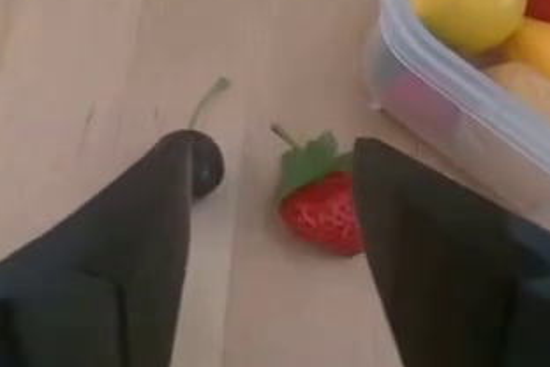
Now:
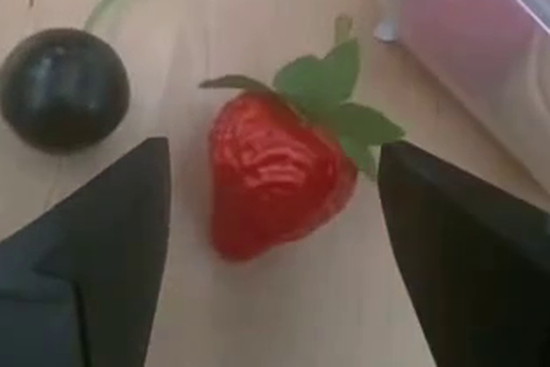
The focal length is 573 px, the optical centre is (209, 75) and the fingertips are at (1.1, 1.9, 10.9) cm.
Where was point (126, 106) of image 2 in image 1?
[223, 170]
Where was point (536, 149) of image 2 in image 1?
[480, 167]
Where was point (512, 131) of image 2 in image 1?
[463, 157]
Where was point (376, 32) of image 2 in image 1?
[369, 105]
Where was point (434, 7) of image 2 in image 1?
[399, 90]
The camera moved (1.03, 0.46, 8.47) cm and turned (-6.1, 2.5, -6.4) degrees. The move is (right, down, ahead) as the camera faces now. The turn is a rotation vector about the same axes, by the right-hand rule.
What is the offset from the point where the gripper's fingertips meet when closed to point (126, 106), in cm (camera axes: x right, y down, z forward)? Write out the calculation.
Same point in image 1: (223, 170)
Lens distortion: small
Corrected for the turn = (223, 170) rotated by (6.1, -2.5, 6.4) degrees = (191, 108)
Disparity in x = 191 - 126 = 65 px
Pixels from centre = 191 - 209 = -18 px
Depth = (focal length * move right - pixels from centre * move ahead) / disparity = (573 * 1.03 - (-18) * 8.47) / 65 = (590.19 - (-152.46)) / 65 = 742.65 / 65 = 11.4 cm
Right of the camera = (x - centre x) * depth / focal length = (126 - 209) * 11.4 / 573 = -1.7 cm
Down from the camera = (y - centre y) * depth / focal length = (106 - 75) * 11.4 / 573 = 0.6 cm
Offset = (right, down, depth) - fingertips = (-1.7, 0.6, 11.4) - (1.1, 1.9, 10.9) = (-2.8, -1.3, 0.5) cm
Between the fingers? maybe
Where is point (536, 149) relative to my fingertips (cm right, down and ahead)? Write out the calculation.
Same point in image 1: (480, 167)
Lens distortion: small
Corrected for the turn = (480, 167) rotated by (6.1, -2.5, 6.4) degrees = (438, 131)
Disparity in x = 438 - 536 = -98 px
Pixels from centre = 438 - 209 = 229 px
Depth = (focal length * move right - pixels from centre * move ahead) / disparity = (573 * 1.03 - 229 * 8.47) / (-98) = (590.19 - 1939.63) / (-98) = -1349.44 / (-98) = 13.8 cm
Right of the camera = (x - centre x) * depth / focal length = (536 - 209) * 13.8 / 573 = 7.9 cm
Down from the camera = (y - centre y) * depth / focal length = (149 - 75) * 13.8 / 573 = 1.8 cm
Offset = (right, down, depth) - fingertips = (7.9, 1.8, 13.8) - (1.1, 1.9, 10.9) = (6.8, -0.1, 2.9) cm
Between the fingers? no
